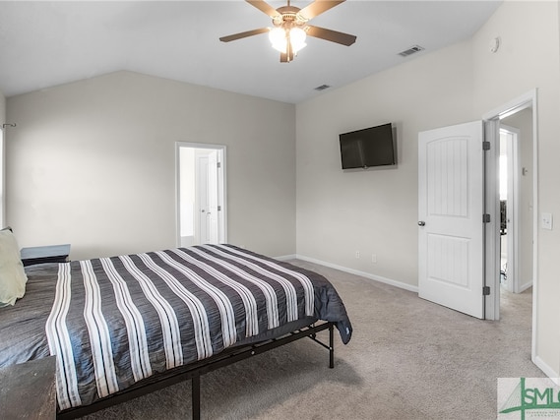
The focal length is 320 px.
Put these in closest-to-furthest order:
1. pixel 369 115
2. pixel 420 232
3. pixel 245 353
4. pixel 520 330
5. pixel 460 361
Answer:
pixel 245 353, pixel 460 361, pixel 520 330, pixel 420 232, pixel 369 115

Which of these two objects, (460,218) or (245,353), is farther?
(460,218)

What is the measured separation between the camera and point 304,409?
1909mm

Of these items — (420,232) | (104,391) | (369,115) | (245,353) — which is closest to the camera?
(104,391)

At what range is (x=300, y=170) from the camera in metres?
5.89

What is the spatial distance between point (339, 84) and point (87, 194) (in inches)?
151

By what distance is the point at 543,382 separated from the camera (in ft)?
7.06

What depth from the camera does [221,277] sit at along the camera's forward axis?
2.32m

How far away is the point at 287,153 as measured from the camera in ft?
19.3

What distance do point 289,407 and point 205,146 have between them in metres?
3.95

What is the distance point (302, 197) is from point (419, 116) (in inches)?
98.9

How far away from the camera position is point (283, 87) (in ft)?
16.3

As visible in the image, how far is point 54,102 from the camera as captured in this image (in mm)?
3828

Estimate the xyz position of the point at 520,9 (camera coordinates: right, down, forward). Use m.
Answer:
(1.90, -1.59, 2.50)

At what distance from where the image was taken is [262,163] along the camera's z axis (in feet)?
18.4

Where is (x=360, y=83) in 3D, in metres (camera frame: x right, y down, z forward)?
(1.19, -1.87, 4.68)

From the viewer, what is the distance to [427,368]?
7.65 feet

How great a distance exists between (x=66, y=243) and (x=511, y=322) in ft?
16.4

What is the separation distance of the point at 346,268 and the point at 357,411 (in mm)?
3240

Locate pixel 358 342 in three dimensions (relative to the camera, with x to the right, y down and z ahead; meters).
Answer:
(0.68, 1.14, 2.73)

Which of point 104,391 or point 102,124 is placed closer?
point 104,391

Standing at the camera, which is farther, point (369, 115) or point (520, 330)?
point (369, 115)

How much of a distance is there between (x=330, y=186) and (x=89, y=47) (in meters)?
3.64
